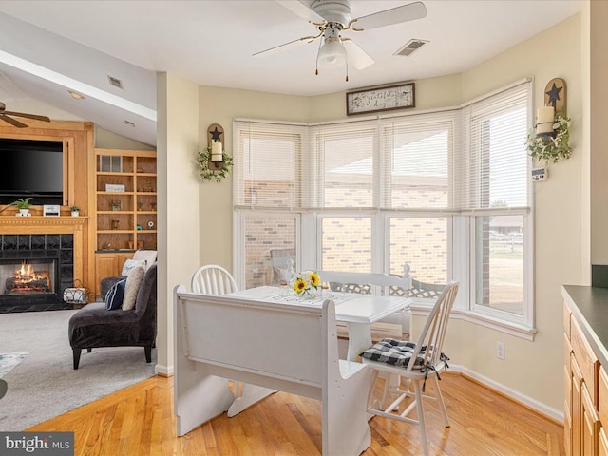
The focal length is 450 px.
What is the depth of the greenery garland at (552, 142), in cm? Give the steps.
Edges: (555, 114), (555, 163)
True size ≈ 29.7 cm
Apparent size = 163 - 114 = 49 px
Depth = focal length · true size / apparent size = 450 · 29.7 / 49 = 272.8 cm
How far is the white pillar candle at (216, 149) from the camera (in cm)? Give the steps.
Edges: (216, 140), (216, 162)
True size ≈ 18.9 cm
Apparent size = 162 - 140 = 22 px
Depth = focal length · true size / apparent size = 450 · 18.9 / 22 = 386.6 cm
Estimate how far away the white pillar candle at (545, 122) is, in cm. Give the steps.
Edges: (545, 106), (544, 134)
True size ≈ 17.1 cm
Apparent size = √((545 - 544)² + (134 - 106)²) = 28 px
Depth = focal length · true size / apparent size = 450 · 17.1 / 28 = 274.8 cm
